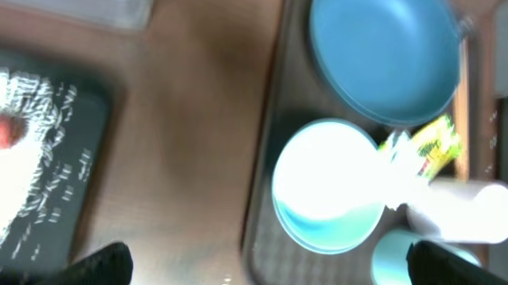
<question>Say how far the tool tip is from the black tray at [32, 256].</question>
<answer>About 24.5 centimeters from the black tray at [32, 256].</answer>
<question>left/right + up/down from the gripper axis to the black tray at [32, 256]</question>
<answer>Move 19.4 centimeters left and 10.7 centimeters down.</answer>
